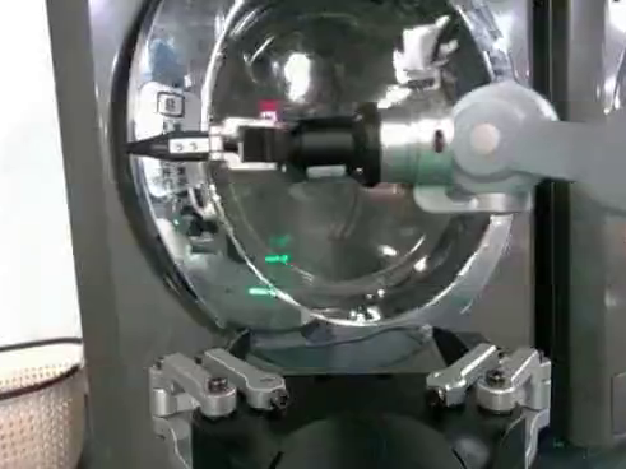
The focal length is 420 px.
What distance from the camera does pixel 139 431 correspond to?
460 millimetres

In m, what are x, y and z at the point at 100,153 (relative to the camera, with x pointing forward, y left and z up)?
(0.441, 0.219, 0.083)

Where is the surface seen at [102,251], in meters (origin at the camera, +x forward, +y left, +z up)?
(0.447, 0.220, -0.018)

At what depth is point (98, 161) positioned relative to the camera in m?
0.442

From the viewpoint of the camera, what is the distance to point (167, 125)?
0.448 m

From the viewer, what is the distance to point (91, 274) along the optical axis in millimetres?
448

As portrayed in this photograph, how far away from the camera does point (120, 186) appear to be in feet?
1.463

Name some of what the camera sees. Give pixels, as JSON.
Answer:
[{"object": "door", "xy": [339, 241]}]

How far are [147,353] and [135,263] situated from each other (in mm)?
99

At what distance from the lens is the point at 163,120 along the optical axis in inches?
17.63

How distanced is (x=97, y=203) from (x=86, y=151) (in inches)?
2.15

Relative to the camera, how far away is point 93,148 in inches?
17.34

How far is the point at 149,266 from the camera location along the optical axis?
45.7cm
